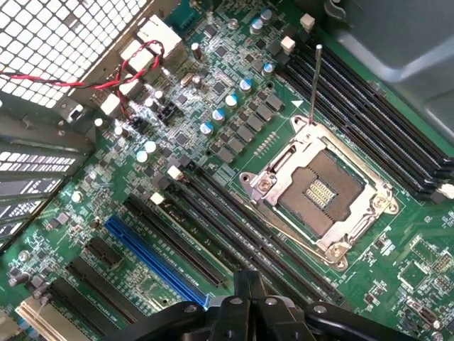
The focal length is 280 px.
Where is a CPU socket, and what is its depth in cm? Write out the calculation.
Position in the image: (317, 185)
Edge pixels: (276, 156), (362, 234)
Size in pixels = √((362 − 276)² + (234 − 156)²) = 116 px
Real size ≈ 8.4 cm
Distance from the camera = focal length × real size / size in pixels = 280 × 8.4 / 116 = 20.3 cm
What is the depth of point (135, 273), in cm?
20.6
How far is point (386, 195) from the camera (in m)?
0.20
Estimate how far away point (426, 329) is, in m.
0.20
